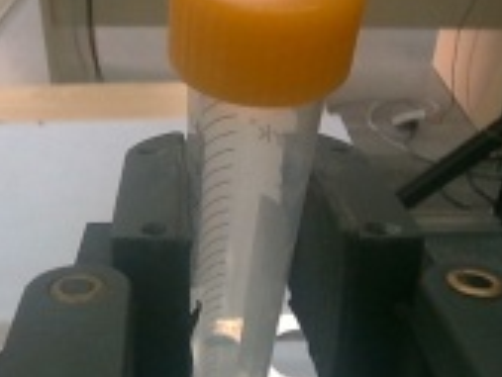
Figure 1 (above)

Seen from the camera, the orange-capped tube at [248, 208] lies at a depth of 0.082 m.
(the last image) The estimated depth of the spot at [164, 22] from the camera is 1.541 m.
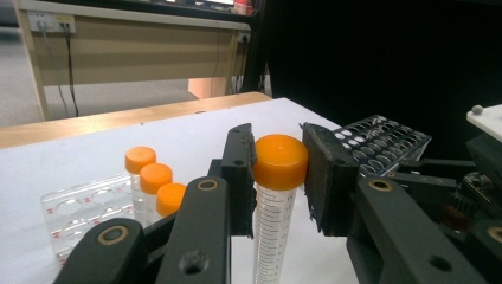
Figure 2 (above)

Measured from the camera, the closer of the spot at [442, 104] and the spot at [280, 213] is the spot at [280, 213].
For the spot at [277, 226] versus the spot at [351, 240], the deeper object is the spot at [277, 226].
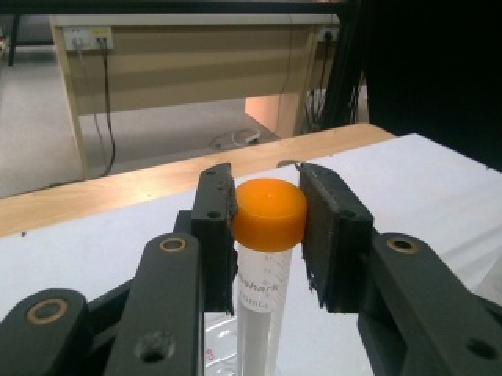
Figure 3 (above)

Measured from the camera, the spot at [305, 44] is 1.688 m away.
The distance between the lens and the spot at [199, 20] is 1.383 m.
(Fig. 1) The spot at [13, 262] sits 0.303 m from the camera.
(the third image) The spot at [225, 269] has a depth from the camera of 0.080 m.
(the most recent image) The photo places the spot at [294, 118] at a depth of 1.934 m.
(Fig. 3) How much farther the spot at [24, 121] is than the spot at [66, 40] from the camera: 0.857 m.
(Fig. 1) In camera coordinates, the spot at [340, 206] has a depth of 0.084 m.
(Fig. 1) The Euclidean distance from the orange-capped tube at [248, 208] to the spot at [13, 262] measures 0.251 m.
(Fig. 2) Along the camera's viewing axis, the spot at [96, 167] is 0.341 m out.
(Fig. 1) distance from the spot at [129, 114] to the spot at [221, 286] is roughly 0.395 m
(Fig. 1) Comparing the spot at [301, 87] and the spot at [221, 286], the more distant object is the spot at [221, 286].
